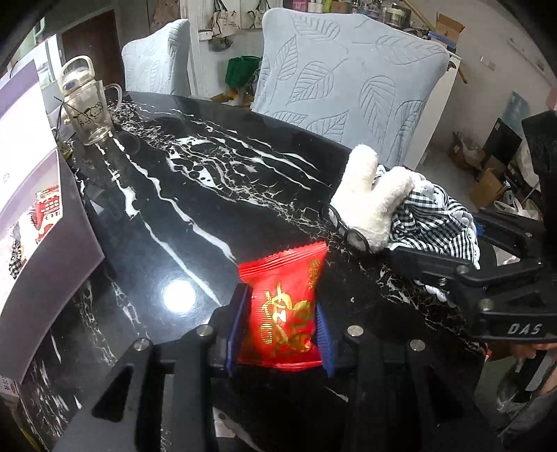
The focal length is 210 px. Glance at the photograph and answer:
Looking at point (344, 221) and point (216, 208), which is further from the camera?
point (216, 208)

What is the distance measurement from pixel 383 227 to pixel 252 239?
3.46 inches

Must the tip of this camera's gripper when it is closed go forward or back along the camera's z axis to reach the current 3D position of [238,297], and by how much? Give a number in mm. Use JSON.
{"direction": "back", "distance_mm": 31}

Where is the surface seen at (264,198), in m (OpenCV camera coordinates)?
(-0.011, -0.031, 0.172)

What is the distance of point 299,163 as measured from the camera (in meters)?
0.200

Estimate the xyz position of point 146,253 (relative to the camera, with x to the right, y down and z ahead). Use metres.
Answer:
(-0.100, 0.014, 0.140)

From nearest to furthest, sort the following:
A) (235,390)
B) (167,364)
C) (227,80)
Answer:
(167,364) < (235,390) < (227,80)

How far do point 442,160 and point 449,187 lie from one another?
16.84 inches

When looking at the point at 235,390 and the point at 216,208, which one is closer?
the point at 235,390

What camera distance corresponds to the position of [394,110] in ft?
1.082

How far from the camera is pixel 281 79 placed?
414mm

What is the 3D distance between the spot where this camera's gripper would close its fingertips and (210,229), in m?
0.067

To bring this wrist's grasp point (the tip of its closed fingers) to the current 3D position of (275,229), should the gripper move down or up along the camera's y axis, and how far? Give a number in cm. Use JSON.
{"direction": "up", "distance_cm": 3.9}

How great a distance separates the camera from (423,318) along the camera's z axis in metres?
0.116

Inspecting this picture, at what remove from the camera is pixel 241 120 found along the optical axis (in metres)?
0.254

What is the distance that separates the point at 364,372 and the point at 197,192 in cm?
17.6

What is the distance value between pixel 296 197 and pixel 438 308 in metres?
0.146

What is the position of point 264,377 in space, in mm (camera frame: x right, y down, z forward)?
(-7, 79, 100)

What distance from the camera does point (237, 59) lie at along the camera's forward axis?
4.634ft

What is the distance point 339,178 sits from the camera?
0.190 m

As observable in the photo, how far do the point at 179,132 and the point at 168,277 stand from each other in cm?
20.8

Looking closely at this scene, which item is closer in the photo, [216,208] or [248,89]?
[216,208]

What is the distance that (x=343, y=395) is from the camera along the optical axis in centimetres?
9.2

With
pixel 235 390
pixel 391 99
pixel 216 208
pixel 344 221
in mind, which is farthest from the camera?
pixel 391 99

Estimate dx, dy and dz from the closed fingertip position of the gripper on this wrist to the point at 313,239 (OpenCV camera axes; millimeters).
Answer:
(26, -32, 21)

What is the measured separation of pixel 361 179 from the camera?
12.4 centimetres

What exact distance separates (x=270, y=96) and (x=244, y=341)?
0.531m
